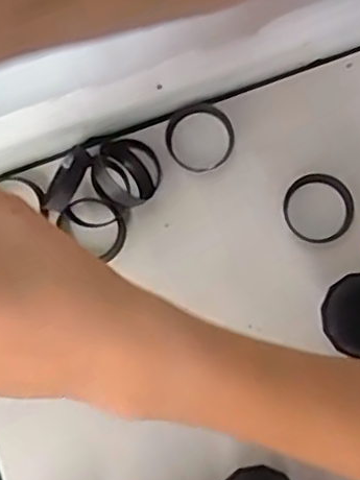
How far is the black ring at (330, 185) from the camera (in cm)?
40.6
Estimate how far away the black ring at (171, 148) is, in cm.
41.4
